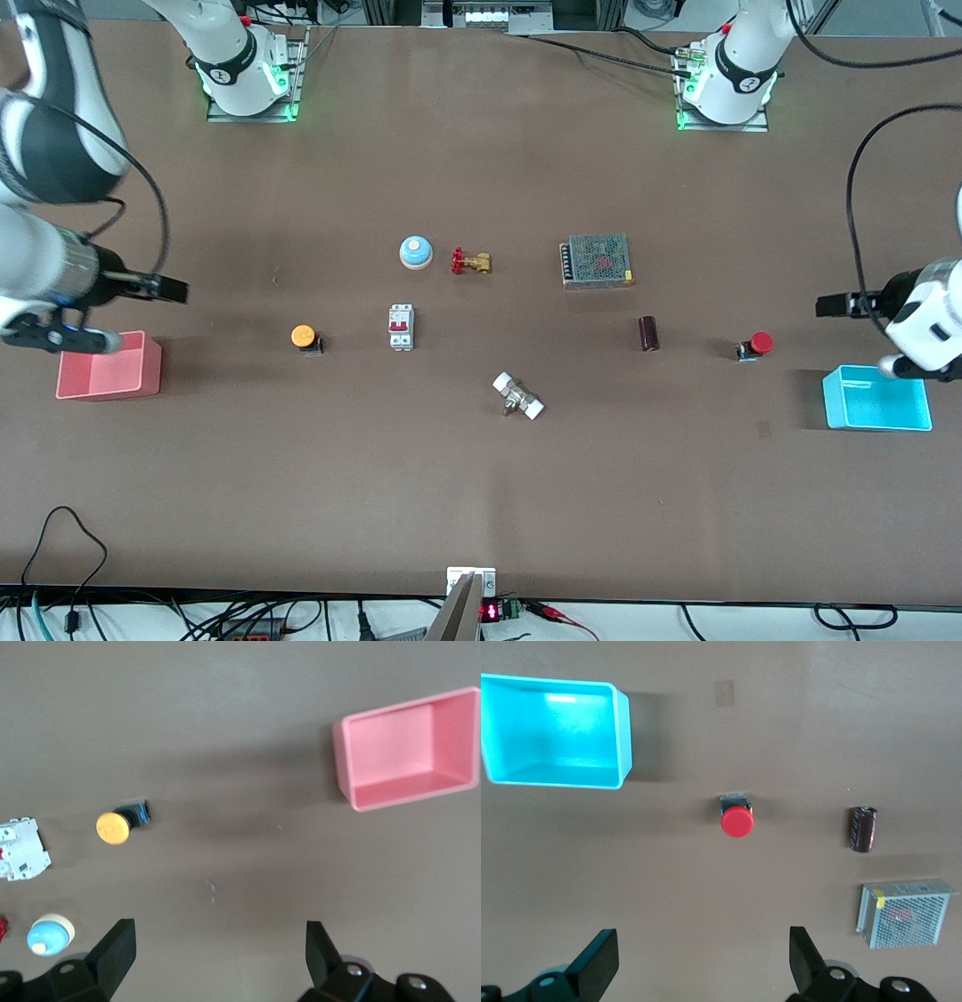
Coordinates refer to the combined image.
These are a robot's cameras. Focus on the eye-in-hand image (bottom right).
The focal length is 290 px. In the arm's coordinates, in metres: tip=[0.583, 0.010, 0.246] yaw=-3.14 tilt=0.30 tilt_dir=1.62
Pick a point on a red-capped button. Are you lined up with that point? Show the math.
Red-capped button: at (737, 820)
Where the gripper would land: (712, 799)
Gap right in the image ≈ 0.030 m
Gap up in the image ≈ -0.002 m
Image right, in the arm's axes = (cos(yaw), sin(yaw)) = (cos(-3.14), sin(-3.14)) = (-1.000, -0.002)
Image up, in the arm's axes = (-sin(yaw), cos(yaw)) = (0.002, -1.000)
Move = gap right × image right + gap up × image up = 0.030 × (-1.000, -0.002) + (-0.002) × (0.002, -1.000) = (-0.030, 0.002) m
New position = tip + move = (0.583, 0.010) + (-0.030, 0.002) = (0.553, 0.012) m
Distance to move = √((-0.030)² + 0.002²) = 0.030 m
Lined up (within 0.02 m)? 0.030 ≥ 0.02, so no
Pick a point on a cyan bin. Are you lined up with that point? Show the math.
Cyan bin: at (556, 736)
Where the gripper would land: (712, 799)
Gap right in the image ≈ -0.197 m
Gap up in the image ≈ 0.090 m
Image right, in the arm's axes = (cos(yaw), sin(yaw)) = (cos(-3.14), sin(-3.14)) = (-1.000, -0.002)
Image up, in the arm's axes = (-sin(yaw), cos(yaw)) = (0.002, -1.000)
Move = gap right × image right + gap up × image up = -0.197 × (-1.000, -0.002) + 0.090 × (0.002, -1.000) = (0.197, -0.090) m
New position = tip + move = (0.583, 0.010) + (0.197, -0.090) = (0.780, -0.080) m
Distance to move = √(0.197² + (-0.090)²) = 0.217 m
Lined up (within 0.02 m)? 0.217 ≥ 0.02, so no
